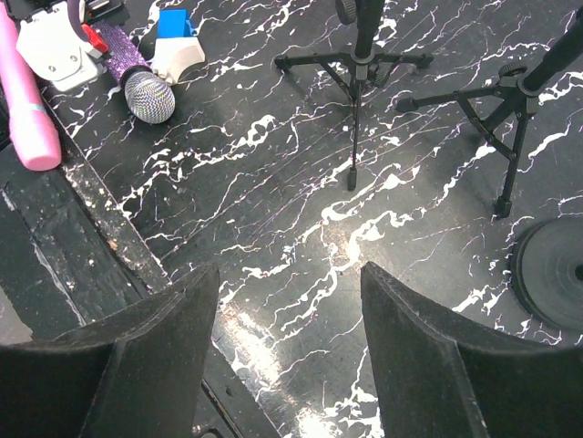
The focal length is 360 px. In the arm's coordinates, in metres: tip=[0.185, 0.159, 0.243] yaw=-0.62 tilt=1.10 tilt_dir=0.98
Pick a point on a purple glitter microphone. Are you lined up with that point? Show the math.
Purple glitter microphone: pixel (150, 99)
Spot straight below the gripper: (304, 293)
Gap right in the image: about -0.160 m
Gap up in the image: about 0.199 m
Image right, in the arm's axes = (cos(yaw), sin(yaw)) = (cos(-0.62), sin(-0.62)) = (0.814, -0.581)
Image up, in the arm's axes = (-sin(yaw), cos(yaw)) = (0.581, 0.814)
Move = gap right * image right + gap up * image up = -0.160 * (0.814, -0.581) + 0.199 * (0.581, 0.814) = (-0.015, 0.255) m
Goal = tip + move = (0.185, 0.159) + (-0.015, 0.255) = (0.170, 0.414) m
Distance to move = sqrt((-0.015)^2 + 0.255^2) = 0.255 m
Lined up (within 0.02 m)? 0.255 >= 0.02, so no
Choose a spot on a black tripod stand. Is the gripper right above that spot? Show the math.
Black tripod stand: pixel (363, 59)
Spot straight below the gripper: (304, 293)
Gap right in the image: about 0.058 m
Gap up in the image: about 0.204 m
Image right, in the arm's axes = (cos(yaw), sin(yaw)) = (cos(-0.62), sin(-0.62)) = (0.814, -0.581)
Image up, in the arm's axes = (-sin(yaw), cos(yaw)) = (0.581, 0.814)
Move = gap right * image right + gap up * image up = 0.058 * (0.814, -0.581) + 0.204 * (0.581, 0.814) = (0.166, 0.132) m
Goal = tip + move = (0.185, 0.159) + (0.166, 0.132) = (0.351, 0.291) m
Distance to move = sqrt(0.166^2 + 0.132^2) = 0.212 m
Lined up (within 0.02 m)? 0.212 >= 0.02, so no
